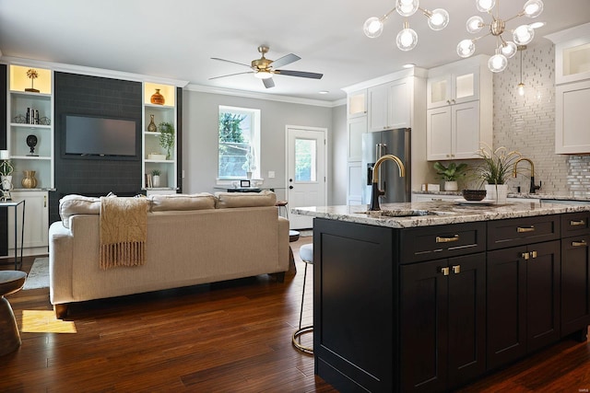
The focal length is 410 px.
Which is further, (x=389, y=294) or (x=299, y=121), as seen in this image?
(x=299, y=121)

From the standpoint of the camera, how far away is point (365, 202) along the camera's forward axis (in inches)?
259

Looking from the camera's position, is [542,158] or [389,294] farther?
[542,158]

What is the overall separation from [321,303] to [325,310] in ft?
0.16

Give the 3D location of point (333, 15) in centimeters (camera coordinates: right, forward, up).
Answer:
(38, 400, 179)

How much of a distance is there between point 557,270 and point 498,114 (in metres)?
3.59

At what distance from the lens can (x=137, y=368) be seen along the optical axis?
2184 mm

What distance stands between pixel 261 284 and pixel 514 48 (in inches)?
115

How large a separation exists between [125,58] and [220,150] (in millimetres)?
2368

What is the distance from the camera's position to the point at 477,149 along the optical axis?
17.5 ft

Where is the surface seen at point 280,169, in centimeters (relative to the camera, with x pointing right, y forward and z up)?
(-28, 786, 52)

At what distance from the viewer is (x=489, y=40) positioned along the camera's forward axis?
468 cm

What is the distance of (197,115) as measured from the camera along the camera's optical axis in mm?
6965

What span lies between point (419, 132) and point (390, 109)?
0.61 meters

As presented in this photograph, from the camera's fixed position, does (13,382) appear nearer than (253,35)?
Yes

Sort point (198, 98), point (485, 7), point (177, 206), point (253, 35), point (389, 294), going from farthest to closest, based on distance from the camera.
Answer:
point (198, 98) → point (253, 35) → point (177, 206) → point (485, 7) → point (389, 294)

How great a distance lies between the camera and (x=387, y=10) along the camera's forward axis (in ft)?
12.7

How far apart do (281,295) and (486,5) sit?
2.65 meters

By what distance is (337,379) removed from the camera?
6.51ft

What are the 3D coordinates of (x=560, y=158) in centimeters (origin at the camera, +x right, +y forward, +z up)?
(311, 475, 44)

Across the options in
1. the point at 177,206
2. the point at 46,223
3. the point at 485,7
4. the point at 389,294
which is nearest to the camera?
the point at 389,294

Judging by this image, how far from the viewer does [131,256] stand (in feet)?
10.5

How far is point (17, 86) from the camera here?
18.5 feet
